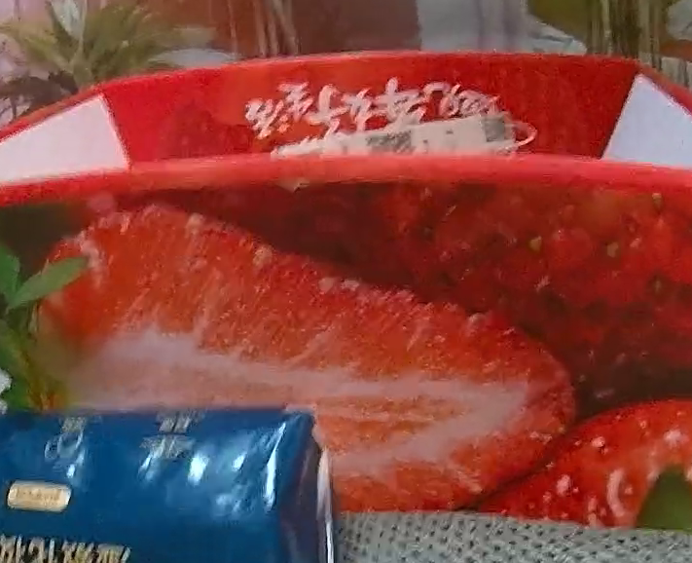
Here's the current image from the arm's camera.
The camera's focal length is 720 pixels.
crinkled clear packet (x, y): No crinkled clear packet in this image.
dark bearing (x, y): Not in view.
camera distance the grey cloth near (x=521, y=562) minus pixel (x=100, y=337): -34 mm.
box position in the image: (x=346, y=338)
